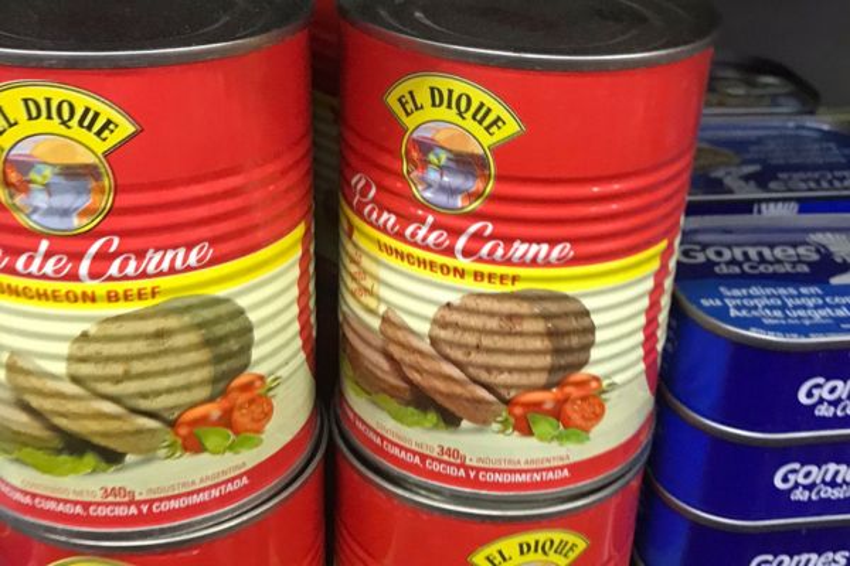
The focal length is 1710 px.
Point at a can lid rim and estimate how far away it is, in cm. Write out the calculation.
Pixel: (480, 504)
Opposite edges: (344, 456), (616, 493)
Span in pixels = √((616 − 344)² + (493 − 456)²) = 275 px
Actual span ≈ 6.5 cm
Distance from the camera = focal length × actual span / span in pixels = 1710 × 6.5 / 275 = 40.4 cm
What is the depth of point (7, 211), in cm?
35.1
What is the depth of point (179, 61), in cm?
34.3
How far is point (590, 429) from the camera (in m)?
0.397
